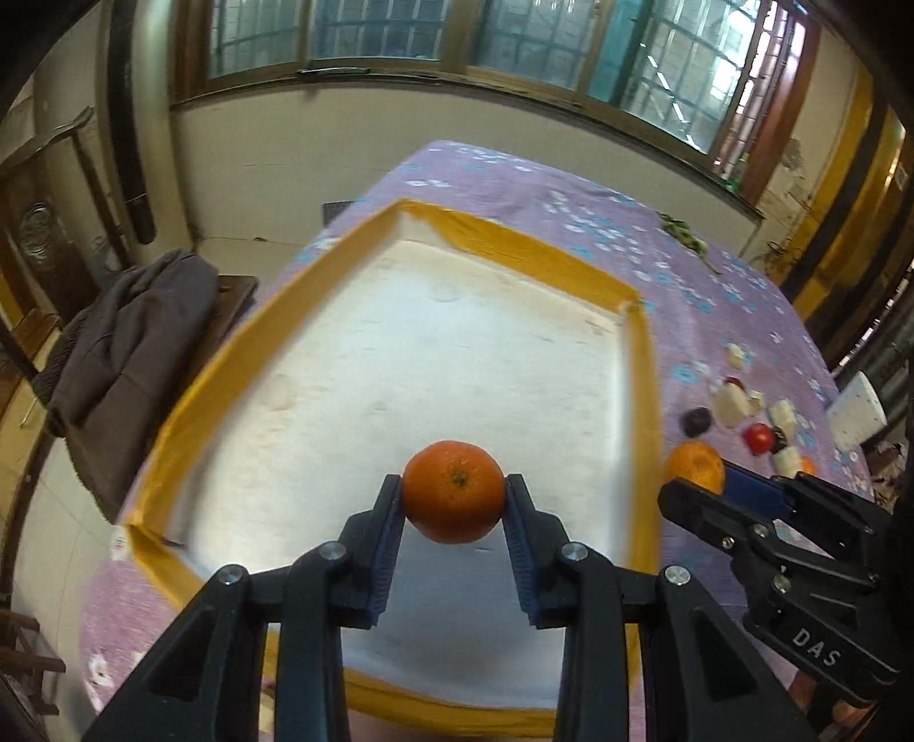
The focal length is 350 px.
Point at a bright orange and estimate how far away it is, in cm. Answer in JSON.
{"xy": [452, 483], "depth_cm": 10.2}
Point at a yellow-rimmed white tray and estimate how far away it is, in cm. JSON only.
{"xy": [436, 323], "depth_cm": 24.3}
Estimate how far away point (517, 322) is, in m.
0.262
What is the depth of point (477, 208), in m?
0.379
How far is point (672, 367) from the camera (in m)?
0.272
